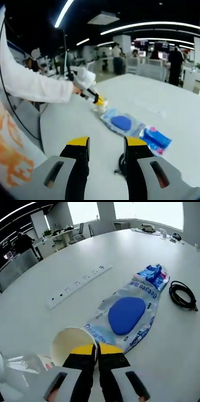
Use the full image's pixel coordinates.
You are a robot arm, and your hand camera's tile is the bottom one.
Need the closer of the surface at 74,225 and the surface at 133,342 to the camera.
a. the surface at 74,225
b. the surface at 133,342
b.

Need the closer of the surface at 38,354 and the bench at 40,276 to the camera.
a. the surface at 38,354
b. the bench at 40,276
a.

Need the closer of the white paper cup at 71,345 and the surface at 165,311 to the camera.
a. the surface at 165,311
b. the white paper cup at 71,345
b.

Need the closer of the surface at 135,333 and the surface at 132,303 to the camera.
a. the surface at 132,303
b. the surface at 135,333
b.

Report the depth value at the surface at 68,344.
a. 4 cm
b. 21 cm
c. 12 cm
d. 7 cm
c.

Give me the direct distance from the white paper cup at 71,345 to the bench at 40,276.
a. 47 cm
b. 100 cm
a.

